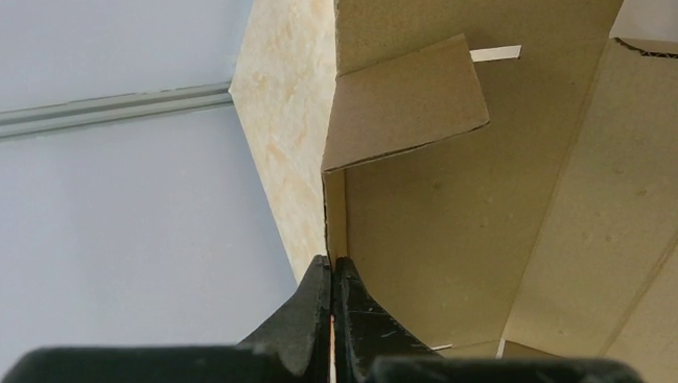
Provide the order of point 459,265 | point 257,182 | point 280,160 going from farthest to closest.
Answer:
1. point 257,182
2. point 280,160
3. point 459,265

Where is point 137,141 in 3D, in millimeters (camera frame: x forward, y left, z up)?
(704, 316, 78)

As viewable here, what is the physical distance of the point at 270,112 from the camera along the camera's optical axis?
60.6cm

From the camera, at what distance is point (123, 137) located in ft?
2.29

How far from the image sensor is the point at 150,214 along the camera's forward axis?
0.67 m

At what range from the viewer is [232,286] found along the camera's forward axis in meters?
0.67

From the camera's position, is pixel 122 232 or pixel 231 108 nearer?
pixel 122 232

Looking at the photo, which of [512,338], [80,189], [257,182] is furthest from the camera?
[257,182]

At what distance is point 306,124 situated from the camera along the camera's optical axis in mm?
511

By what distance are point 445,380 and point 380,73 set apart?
11.5cm

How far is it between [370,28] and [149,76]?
624 mm

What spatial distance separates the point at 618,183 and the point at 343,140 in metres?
0.13

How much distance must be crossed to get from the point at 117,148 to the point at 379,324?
701mm

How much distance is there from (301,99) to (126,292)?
0.37 meters

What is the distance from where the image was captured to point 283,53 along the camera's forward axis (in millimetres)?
525

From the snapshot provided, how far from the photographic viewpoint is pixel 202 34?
615 mm

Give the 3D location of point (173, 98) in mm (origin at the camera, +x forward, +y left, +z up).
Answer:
(728, 266, 149)

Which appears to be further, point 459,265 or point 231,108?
point 231,108

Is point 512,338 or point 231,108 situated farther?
point 231,108

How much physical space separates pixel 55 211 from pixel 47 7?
280 mm

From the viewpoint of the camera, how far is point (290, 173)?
1.934 ft

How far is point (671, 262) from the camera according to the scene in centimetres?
18.3

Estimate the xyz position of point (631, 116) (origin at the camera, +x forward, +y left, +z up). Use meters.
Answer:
(0.175, -0.113, 0.029)
